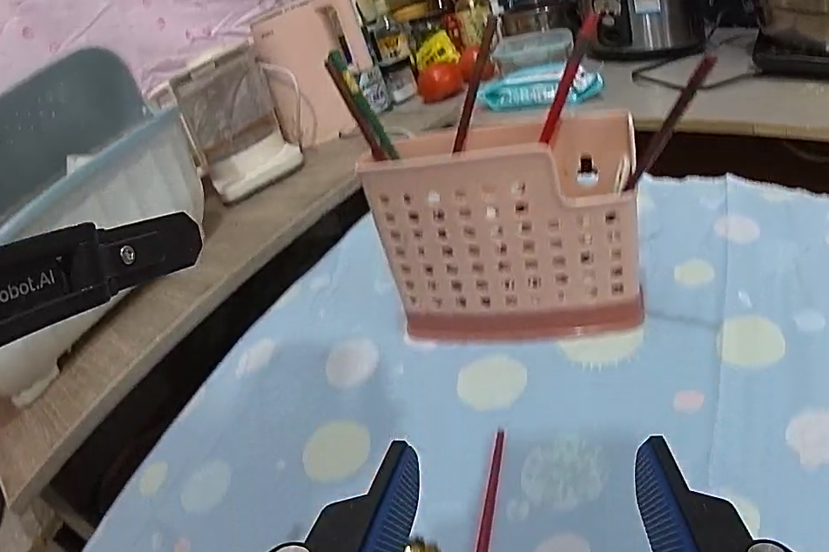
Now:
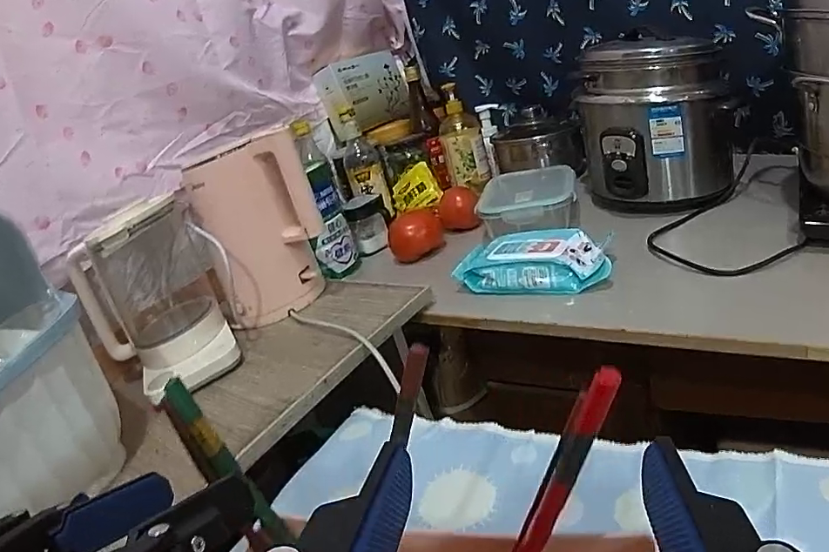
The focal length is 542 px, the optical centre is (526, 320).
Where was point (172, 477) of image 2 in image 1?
[255, 230]
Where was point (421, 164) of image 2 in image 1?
[441, 33]
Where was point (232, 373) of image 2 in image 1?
[296, 173]
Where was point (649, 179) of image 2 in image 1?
[632, 32]
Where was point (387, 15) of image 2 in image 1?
out of view
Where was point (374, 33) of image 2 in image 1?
out of view
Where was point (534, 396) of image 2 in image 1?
hidden
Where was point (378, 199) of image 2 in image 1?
[405, 59]
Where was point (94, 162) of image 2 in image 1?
[168, 26]
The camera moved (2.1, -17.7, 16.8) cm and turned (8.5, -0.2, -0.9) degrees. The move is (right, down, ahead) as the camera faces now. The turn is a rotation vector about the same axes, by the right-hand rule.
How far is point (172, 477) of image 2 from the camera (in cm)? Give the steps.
In image 1: (255, 230)
Lens distortion: too large to triangulate
Estimated depth ≈ 42.5 cm
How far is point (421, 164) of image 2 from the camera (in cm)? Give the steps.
In image 1: (441, 33)
Lens distortion: too large to triangulate
Estimated depth ≈ 97.1 cm
